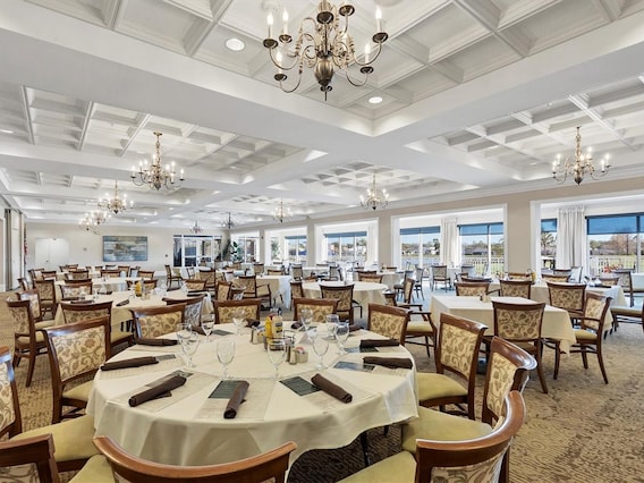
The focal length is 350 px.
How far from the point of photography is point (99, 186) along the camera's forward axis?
10285 mm

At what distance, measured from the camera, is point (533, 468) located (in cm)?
233

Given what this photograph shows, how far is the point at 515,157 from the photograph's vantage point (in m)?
7.90

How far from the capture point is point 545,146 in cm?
718

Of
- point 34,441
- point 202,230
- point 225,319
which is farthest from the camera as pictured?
point 202,230

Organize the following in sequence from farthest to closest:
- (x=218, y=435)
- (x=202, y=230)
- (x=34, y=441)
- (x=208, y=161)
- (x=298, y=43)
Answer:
(x=202, y=230) > (x=208, y=161) > (x=298, y=43) > (x=218, y=435) > (x=34, y=441)

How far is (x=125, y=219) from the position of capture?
17.7 metres

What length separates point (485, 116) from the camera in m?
4.45

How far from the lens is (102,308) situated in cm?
335

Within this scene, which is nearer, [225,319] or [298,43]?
[298,43]

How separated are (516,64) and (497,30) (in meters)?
0.61

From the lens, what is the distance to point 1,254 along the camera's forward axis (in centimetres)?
1156

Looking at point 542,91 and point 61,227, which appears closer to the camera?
point 542,91

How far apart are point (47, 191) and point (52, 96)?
6.81 m

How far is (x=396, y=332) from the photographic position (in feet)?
9.72

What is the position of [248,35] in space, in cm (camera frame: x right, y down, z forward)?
(-69, -192, 327)

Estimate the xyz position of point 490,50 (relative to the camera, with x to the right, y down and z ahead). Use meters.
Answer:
(1.74, -1.98, 3.74)

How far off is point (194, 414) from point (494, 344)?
61.0 inches

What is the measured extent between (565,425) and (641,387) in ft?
5.13

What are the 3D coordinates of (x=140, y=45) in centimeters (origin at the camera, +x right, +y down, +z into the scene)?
(-169, -181, 322)

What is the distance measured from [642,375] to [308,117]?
4845 mm

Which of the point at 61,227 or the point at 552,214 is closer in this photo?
the point at 552,214

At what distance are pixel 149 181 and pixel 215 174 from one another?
7.28 feet
